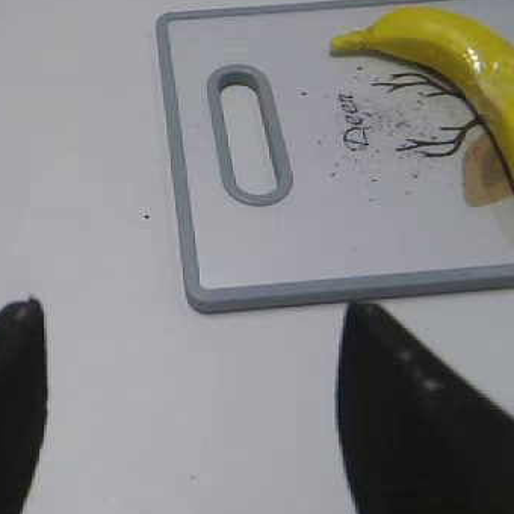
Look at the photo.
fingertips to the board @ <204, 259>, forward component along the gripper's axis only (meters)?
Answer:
0.248 meters
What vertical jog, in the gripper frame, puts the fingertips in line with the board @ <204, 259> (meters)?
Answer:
0.114 meters down
